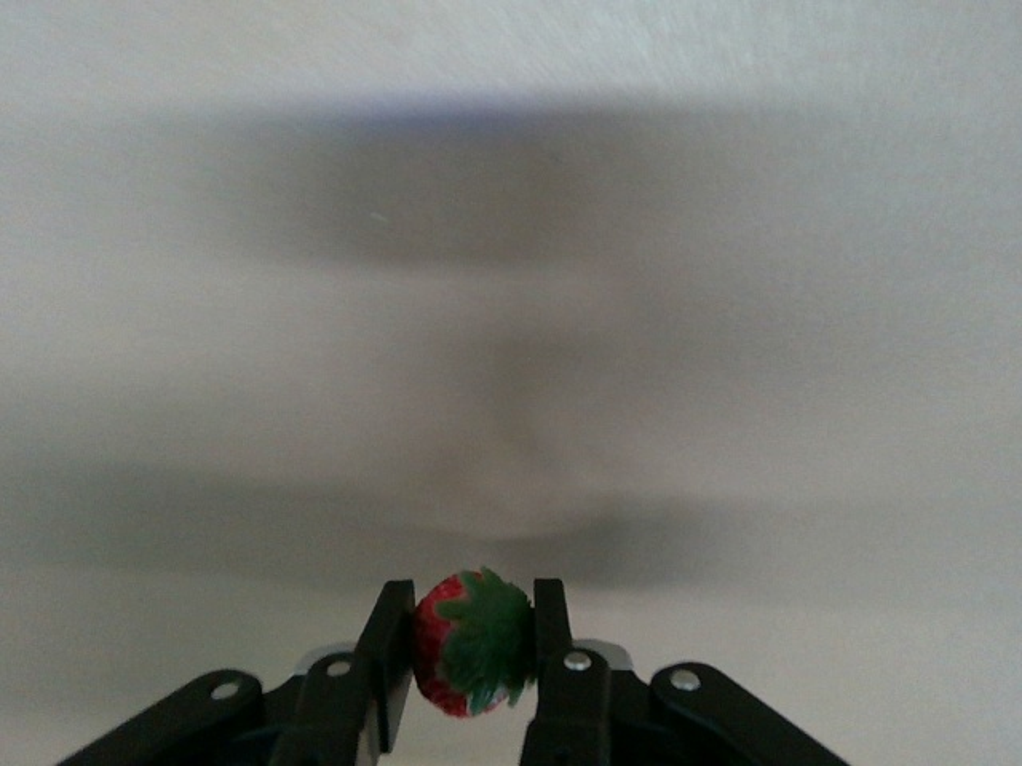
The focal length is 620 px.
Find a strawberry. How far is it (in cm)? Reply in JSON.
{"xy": [475, 643], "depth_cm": 13.1}
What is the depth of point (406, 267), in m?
0.135
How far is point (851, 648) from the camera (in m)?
0.172
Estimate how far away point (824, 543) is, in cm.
15.8
